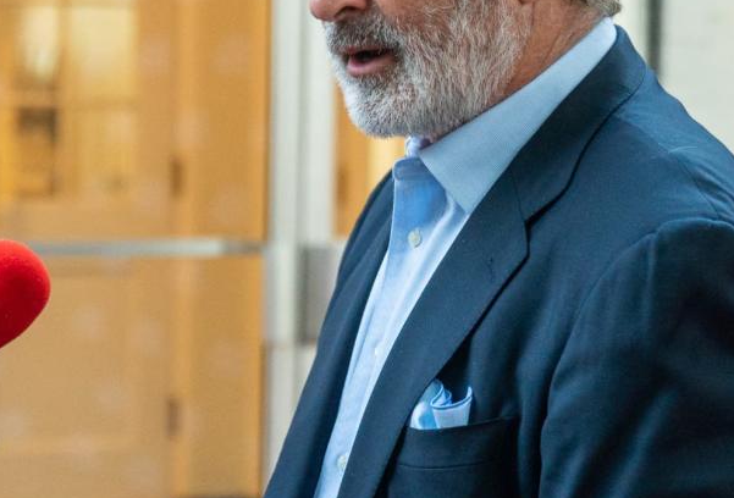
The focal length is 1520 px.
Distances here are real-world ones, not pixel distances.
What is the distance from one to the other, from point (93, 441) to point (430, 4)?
512 cm

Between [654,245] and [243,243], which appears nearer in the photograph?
[654,245]

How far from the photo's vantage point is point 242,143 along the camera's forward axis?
605cm

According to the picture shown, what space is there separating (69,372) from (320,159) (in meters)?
2.52

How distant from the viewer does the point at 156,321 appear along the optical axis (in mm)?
6416

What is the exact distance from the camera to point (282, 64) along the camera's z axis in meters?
4.06

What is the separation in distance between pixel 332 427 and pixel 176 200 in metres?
4.85

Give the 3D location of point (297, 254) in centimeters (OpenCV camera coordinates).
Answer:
(-19, 1, 413)

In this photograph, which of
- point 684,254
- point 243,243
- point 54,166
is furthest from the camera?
point 54,166

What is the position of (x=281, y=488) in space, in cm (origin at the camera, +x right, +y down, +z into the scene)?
(-9, 25, 157)

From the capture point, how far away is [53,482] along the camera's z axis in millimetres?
6229

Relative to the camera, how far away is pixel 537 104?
147 cm

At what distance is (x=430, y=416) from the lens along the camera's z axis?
1354 mm

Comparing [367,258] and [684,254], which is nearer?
[684,254]

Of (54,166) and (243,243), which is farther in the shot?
(54,166)

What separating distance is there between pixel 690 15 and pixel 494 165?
3.01 m

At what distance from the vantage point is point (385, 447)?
4.52ft

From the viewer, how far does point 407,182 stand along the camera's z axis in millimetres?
1574

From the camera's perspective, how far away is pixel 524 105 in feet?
4.81

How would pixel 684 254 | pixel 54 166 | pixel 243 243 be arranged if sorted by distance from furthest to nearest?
pixel 54 166 > pixel 243 243 > pixel 684 254

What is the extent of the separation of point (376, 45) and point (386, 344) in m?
0.30

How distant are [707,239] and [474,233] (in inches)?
10.1

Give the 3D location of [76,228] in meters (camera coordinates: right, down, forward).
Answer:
(-1.20, -0.08, 6.23)
